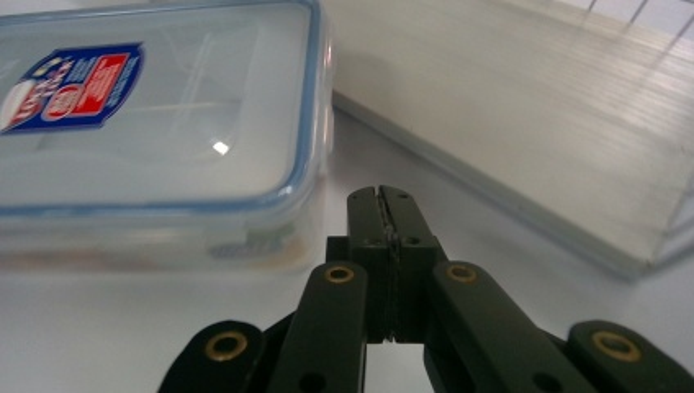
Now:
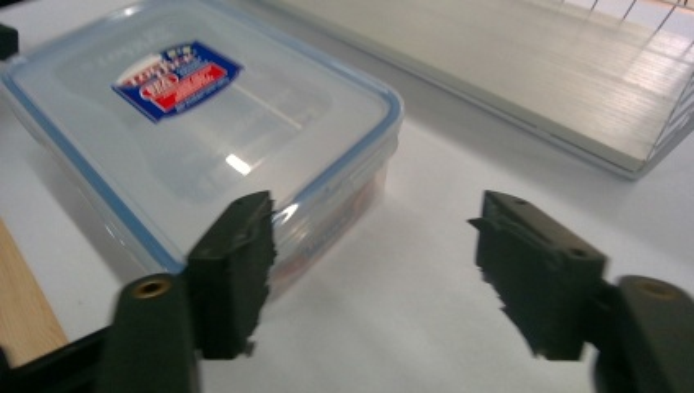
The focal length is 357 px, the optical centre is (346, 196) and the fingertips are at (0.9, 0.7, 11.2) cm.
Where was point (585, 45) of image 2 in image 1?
[576, 66]
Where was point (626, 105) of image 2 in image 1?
[626, 163]
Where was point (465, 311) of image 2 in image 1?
out of view
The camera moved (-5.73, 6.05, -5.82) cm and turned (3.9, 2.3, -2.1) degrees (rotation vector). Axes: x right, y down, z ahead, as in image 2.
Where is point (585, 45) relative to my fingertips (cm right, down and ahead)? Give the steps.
Same point in image 1: (576, 66)
Lens distortion: small
Corrected for the turn = (576, 66) rotated by (-3.9, -2.3, 2.1) degrees = (556, 103)
Shift in y = 103 - 45 = 58 px
Pixels from centre = 103 - 196 = -93 px
Depth = (focal length * move down - pixels from centre * move ahead) / shift = (357 * 6.05 - (-93) * (-5.82)) / 58 = (2159.85 - 541.26) / 58 = 1618.59 / 58 = 27.9 cm
Right of the camera: about 18.9 cm
Down from the camera: about -11.9 cm
From the fingertips = (right, down, depth) - fingertips = (18.9, -11.9, 27.9) - (0.9, 0.7, 11.2) = (18.0, -12.6, 16.7) cm
Between the fingers? no
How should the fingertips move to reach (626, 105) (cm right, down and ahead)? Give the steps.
Same point in image 1: (626, 163)
Lens distortion: small
Corrected for the turn = (626, 163) rotated by (-3.9, -2.3, 2.1) degrees = (603, 198)
Shift in y = 198 - 105 = 93 px
Pixels from centre = 198 - 196 = 2 px
Depth = (focal length * move down - pixels from centre * move ahead) / shift = (357 * 6.05 - 2 * (-5.82)) / 93 = (2159.85 - (-11.64)) / 93 = 2171.49 / 93 = 23.3 cm
Right of the camera: about 18.5 cm
Down from the camera: about -6.0 cm
From the fingertips = (right, down, depth) - fingertips = (18.5, -6.0, 23.3) - (0.9, 0.7, 11.2) = (17.6, -6.7, 12.1) cm
Between the fingers? no
